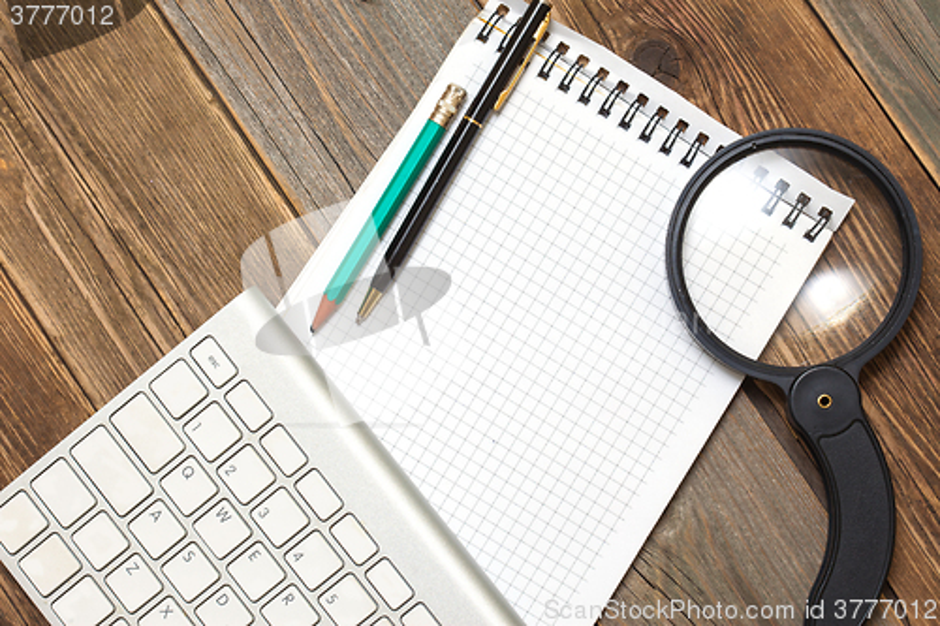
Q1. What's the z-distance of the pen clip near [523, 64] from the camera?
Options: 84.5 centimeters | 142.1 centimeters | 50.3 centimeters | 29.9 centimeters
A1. 29.9 centimeters

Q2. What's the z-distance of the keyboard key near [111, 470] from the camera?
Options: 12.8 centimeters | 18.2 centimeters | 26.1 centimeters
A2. 26.1 centimeters

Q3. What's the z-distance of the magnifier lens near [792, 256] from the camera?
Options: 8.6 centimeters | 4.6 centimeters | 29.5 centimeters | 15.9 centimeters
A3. 29.5 centimeters

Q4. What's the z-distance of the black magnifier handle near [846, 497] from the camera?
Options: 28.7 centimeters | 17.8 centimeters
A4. 28.7 centimeters

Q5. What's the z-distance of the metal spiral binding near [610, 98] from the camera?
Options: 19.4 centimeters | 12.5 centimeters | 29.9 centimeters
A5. 29.9 centimeters

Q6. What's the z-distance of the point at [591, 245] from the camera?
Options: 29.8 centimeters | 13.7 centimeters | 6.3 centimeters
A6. 29.8 centimeters

